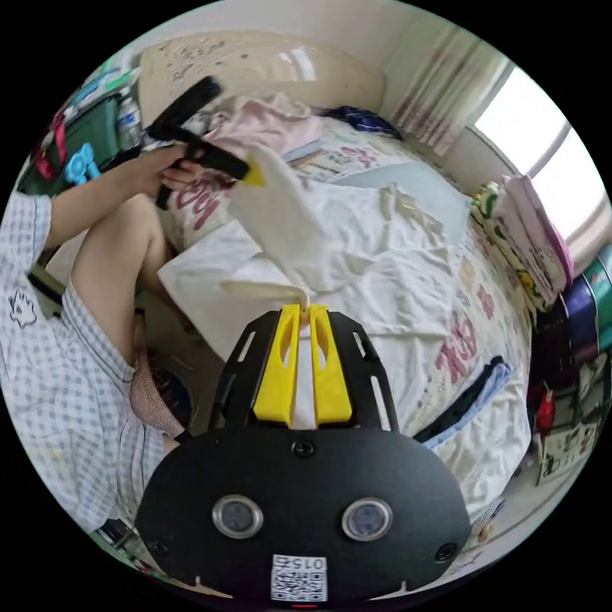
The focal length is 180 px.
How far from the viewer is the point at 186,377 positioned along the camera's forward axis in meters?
0.909

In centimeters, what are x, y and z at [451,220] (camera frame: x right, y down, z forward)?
(98.5, -60.9, 88.1)

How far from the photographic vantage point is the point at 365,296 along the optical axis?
497 mm

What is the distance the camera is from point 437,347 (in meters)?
0.532

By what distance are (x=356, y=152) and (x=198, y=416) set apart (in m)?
1.946

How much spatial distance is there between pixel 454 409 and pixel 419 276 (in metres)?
0.492

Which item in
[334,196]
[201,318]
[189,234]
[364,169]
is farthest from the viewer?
[364,169]

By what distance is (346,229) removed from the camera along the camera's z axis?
56.7 centimetres

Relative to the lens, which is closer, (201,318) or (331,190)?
(201,318)

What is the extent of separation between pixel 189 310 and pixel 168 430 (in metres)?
0.505

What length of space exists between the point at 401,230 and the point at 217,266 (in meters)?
0.696

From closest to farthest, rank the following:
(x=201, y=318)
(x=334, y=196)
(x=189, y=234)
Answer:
1. (x=201, y=318)
2. (x=189, y=234)
3. (x=334, y=196)

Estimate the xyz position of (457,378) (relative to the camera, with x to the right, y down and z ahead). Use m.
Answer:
(0.593, 0.267, 0.518)

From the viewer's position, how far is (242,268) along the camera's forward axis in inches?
17.67

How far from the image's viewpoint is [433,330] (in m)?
0.523

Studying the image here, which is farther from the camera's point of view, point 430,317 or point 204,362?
point 204,362

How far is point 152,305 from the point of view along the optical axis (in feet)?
3.243

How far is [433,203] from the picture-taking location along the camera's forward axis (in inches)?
34.78

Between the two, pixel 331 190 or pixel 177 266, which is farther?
pixel 331 190

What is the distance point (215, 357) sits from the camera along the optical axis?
0.981m

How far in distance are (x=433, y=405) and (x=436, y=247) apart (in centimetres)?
64.9

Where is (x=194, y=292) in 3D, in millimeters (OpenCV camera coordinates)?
(-283, -46, 403)

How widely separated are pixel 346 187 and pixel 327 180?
118 millimetres
